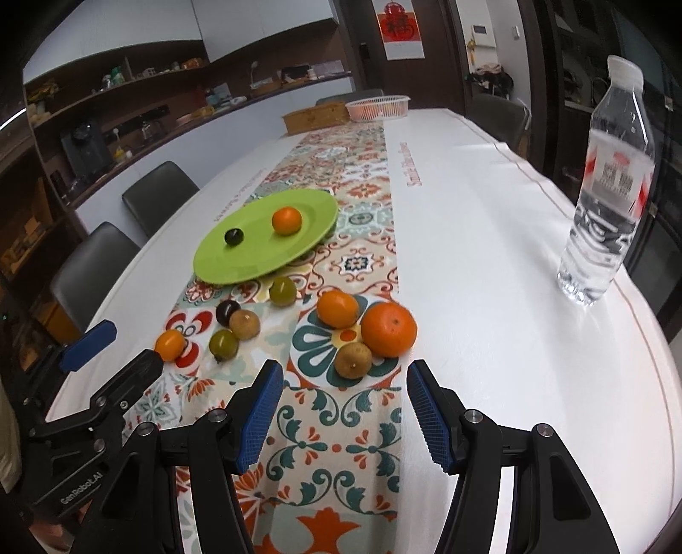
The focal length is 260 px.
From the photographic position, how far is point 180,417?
0.612 ft

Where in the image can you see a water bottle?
(605, 191)

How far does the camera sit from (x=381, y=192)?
1.245ft

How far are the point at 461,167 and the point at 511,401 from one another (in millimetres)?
413

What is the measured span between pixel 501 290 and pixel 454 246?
0.077 meters

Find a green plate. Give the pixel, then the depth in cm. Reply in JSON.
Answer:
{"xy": [256, 255], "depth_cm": 32.3}

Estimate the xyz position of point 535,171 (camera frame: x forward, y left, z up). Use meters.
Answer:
(0.357, -0.356, 0.228)

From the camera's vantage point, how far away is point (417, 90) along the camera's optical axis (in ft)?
5.665

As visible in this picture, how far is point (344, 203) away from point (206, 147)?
144.5cm

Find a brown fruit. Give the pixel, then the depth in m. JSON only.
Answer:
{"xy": [353, 360], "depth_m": 0.172}

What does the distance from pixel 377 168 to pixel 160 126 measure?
1686 millimetres

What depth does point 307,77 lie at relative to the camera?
1516mm

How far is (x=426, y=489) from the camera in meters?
0.122

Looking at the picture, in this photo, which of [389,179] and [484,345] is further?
[389,179]

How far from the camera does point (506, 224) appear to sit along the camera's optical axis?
10.74 inches

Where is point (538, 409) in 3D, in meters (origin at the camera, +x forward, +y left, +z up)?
(0.133, -0.136, -0.081)

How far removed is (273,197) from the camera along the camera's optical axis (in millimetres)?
412

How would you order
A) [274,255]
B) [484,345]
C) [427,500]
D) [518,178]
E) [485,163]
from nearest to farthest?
[427,500]
[484,345]
[274,255]
[518,178]
[485,163]

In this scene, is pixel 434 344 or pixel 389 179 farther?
pixel 389 179

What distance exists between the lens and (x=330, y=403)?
177 mm
